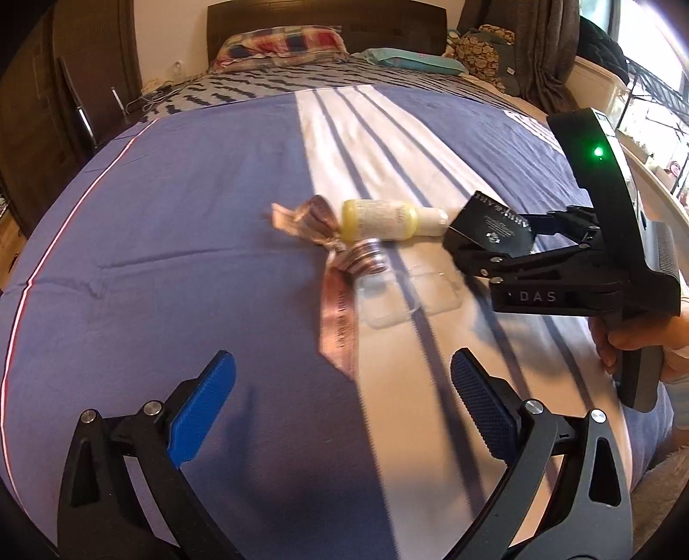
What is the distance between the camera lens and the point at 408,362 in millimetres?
143

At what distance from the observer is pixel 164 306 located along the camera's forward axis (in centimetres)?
15.7

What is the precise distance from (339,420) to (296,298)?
0.262ft

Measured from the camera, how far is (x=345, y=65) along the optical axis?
34.61 inches

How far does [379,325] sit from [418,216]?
0.09 meters

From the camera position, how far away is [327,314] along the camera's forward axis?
0.16 meters

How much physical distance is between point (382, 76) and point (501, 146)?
2.101 ft

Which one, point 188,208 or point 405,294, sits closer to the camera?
point 405,294

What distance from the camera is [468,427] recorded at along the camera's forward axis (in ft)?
0.38

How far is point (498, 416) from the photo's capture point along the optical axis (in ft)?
0.22

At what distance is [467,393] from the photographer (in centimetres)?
9.2

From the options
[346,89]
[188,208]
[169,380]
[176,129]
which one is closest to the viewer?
[169,380]

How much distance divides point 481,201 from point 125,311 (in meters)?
0.31

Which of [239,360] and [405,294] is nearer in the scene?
[239,360]

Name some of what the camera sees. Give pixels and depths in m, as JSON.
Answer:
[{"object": "pink ribbon", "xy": [338, 315], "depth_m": 0.158}, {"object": "bed", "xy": [172, 259], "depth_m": 0.184}, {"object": "yellow bottle", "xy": [383, 219], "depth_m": 0.177}]

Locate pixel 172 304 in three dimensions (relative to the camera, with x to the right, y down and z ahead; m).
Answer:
(-0.122, 0.019, 0.158)

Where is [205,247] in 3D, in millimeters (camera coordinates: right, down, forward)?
(-113, -25, 193)

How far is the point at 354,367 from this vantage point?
0.461ft
